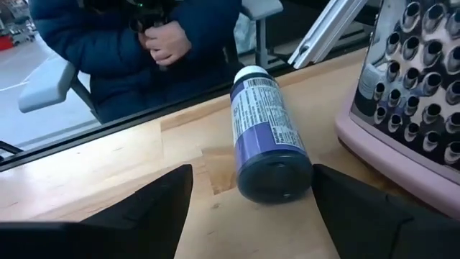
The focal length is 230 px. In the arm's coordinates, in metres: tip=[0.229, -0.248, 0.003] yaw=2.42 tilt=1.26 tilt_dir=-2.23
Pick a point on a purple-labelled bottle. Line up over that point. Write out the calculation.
Purple-labelled bottle: at (267, 137)
Spot straight below the gripper: (253, 172)
Gap right in the picture ≈ 0.009 m
Gap up in the picture ≈ 0.003 m
Picture right, in the arm's axes = (cos(yaw), sin(yaw)) = (cos(2.42), sin(2.42)) = (-0.751, 0.661)
Picture up, in the arm's axes = (-sin(yaw), cos(yaw)) = (-0.661, -0.751)
Move = gap right · picture right + gap up · picture up = 0.009 · (-0.751, 0.661) + 0.003 · (-0.661, -0.751) = (-0.009, 0.004) m
Goal = tip + move = (0.229, -0.248) + (-0.009, 0.004) = (0.220, -0.244) m
Distance to move = √((-0.009)² + 0.004²) = 0.010 m
Lined up before moving (within 0.02 m)? 0.010 < 0.02, so yes
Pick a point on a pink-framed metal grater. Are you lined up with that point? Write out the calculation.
Pink-framed metal grater: at (406, 93)
Spot straight below the gripper: (253, 172)
Gap right in the picture ≈ 0.061 m
Gap up in the picture ≈ 0.000 m
Picture right, in the arm's axes = (cos(yaw), sin(yaw)) = (cos(2.42), sin(2.42)) = (-0.751, 0.661)
Picture up, in the arm's axes = (-sin(yaw), cos(yaw)) = (-0.661, -0.751)
Move = gap right · picture right + gap up · picture up = 0.061 · (-0.751, 0.661) + 0.000 · (-0.661, -0.751) = (-0.046, 0.040) m
Goal = tip + move = (0.229, -0.248) + (-0.046, 0.040) = (0.183, -0.208) m
Distance to move = √((-0.046)² + 0.040²) = 0.061 m
Lined up (within 0.02 m)? 0.061 ≥ 0.02, so no
